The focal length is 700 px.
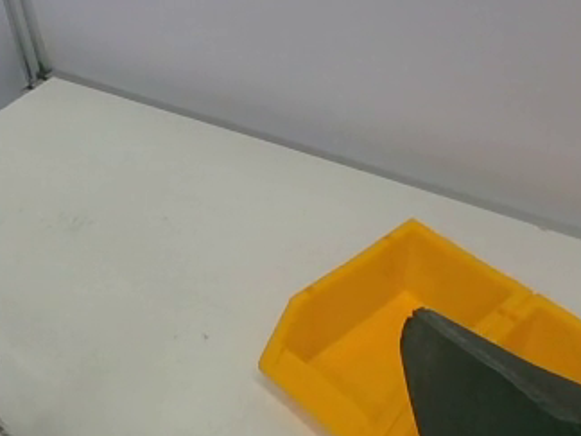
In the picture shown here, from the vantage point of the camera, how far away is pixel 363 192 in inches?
30.49

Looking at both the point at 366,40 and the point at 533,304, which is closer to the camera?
the point at 533,304

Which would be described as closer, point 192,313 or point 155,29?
point 192,313

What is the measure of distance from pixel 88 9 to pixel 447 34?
0.489 meters

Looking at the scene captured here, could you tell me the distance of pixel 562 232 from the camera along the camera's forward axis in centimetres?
72.4

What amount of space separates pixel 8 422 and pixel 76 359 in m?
0.080

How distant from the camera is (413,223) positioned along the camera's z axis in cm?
61.0

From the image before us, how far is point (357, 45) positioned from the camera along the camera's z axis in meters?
0.749

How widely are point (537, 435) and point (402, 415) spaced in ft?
1.324

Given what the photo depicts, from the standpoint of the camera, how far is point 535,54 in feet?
2.178

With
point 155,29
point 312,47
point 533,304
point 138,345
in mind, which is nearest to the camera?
point 533,304

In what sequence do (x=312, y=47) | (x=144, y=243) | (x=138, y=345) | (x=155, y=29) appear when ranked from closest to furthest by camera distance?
1. (x=138, y=345)
2. (x=144, y=243)
3. (x=312, y=47)
4. (x=155, y=29)

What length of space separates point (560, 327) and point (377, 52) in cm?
34.3

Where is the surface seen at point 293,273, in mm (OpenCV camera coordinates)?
(1, 54, 679)

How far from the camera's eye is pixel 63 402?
1.846 feet

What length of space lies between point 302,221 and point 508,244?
20.3 centimetres

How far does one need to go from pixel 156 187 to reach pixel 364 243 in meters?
0.246

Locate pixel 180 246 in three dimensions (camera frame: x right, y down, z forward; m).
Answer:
(-0.114, 0.030, 0.710)

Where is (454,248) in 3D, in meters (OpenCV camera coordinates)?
(0.132, 0.025, 0.589)

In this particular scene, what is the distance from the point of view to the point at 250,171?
2.649 ft

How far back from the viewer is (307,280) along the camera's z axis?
67.2cm

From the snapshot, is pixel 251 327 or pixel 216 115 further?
pixel 216 115

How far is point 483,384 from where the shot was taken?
0.368ft
